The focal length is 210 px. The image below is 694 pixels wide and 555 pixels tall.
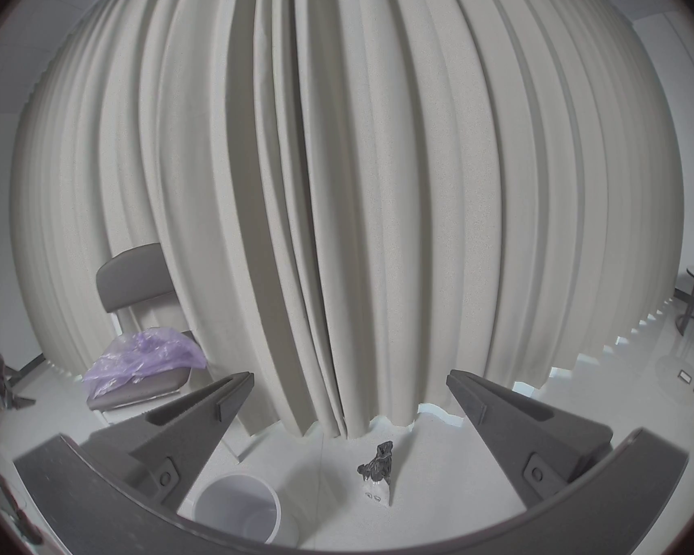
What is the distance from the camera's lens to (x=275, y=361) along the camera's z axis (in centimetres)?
58.2

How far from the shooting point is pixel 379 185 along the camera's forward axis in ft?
1.510

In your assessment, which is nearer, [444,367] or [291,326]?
[291,326]

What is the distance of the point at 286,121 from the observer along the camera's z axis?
15.15 inches

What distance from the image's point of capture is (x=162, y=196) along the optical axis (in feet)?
1.387

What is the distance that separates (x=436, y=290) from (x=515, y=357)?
1.334 ft

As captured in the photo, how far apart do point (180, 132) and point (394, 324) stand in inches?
31.75

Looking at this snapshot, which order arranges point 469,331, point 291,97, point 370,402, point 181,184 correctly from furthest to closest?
point 370,402, point 469,331, point 181,184, point 291,97

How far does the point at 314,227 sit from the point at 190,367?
0.557 metres

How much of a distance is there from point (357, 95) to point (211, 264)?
605mm

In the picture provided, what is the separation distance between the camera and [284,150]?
40.0 centimetres

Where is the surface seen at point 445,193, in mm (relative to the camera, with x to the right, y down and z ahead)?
(250, -213, 480)

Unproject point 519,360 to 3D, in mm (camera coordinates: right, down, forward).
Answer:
(613, 299, 587)

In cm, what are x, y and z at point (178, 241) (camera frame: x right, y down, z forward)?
(-46.0, -9.4, 47.4)

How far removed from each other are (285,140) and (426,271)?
1.578 feet

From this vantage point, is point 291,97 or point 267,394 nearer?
point 291,97

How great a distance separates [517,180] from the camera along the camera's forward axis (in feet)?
1.405

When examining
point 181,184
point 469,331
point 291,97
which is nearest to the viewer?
point 291,97

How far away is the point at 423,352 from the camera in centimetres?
63.4

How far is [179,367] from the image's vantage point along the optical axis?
49.1cm

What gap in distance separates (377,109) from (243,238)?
1.424ft

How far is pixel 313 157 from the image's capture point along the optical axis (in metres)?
0.395
